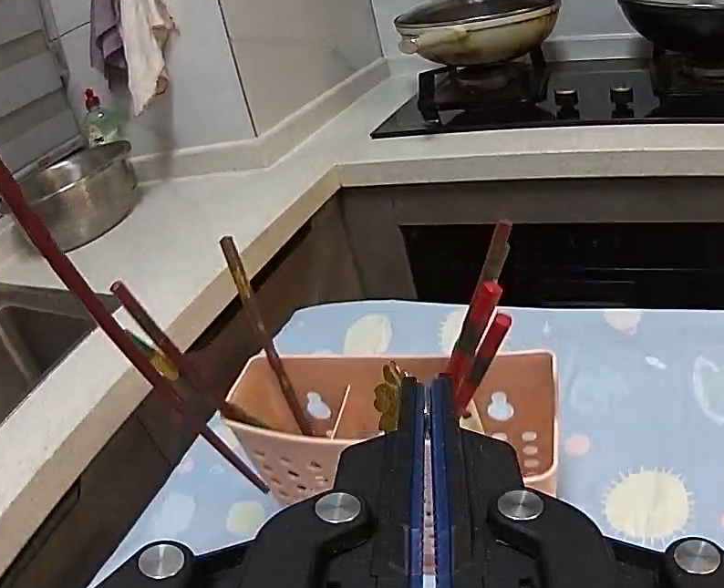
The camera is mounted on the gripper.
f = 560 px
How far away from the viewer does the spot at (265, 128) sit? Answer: 95.1 cm
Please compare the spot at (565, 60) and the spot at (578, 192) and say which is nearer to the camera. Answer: The spot at (578, 192)
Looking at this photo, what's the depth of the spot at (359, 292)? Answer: 102.3 cm
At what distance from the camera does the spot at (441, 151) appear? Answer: 82.7 cm
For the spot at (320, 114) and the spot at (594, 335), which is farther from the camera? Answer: The spot at (320, 114)
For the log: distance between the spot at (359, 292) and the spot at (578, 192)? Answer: 43.2 cm
